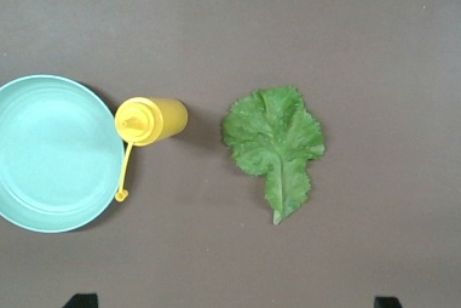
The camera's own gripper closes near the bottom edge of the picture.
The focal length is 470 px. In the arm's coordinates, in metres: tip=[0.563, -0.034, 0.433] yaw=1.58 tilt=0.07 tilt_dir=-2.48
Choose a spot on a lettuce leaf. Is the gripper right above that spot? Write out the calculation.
Lettuce leaf: pixel (276, 141)
Going straight down, the gripper lands at: (273, 163)
Offset right in the picture ≈ 0.004 m
Offset up in the picture ≈ 0.027 m
Picture right, in the arm's axes = (cos(yaw), sin(yaw)) = (cos(1.58), sin(1.58)) = (-0.009, 1.000)
Picture up, in the arm's axes = (-sin(yaw), cos(yaw)) = (-1.000, -0.009)
Move = offset right · picture right + offset up · picture up = 0.004 · (-0.009, 1.000) + 0.027 · (-1.000, -0.009) = (-0.027, 0.004) m
New position = tip + move = (0.563, -0.034) + (-0.027, 0.004) = (0.536, -0.030) m
Length of the move = √((-0.027)² + 0.004²) = 0.027 m
Lined up (within 0.02 m)? 0.027 ≥ 0.02, so no
